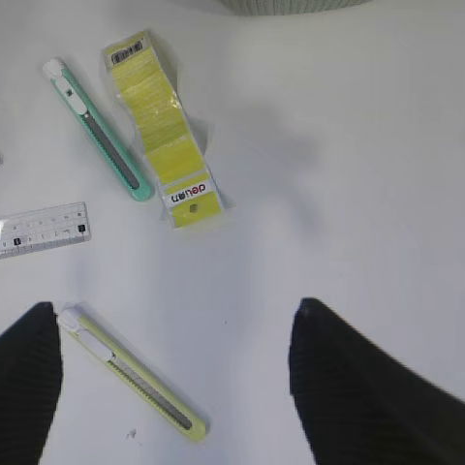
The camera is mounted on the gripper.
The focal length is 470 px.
Is the ruler at (56, 227) leftward or rightward of the gripper? Answer in JSON.
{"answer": "left"}
Along the approach vector, what's the offset from the TCP to the ruler at (56, 227)? (in millimetres) Answer in JSON.
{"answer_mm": 224}
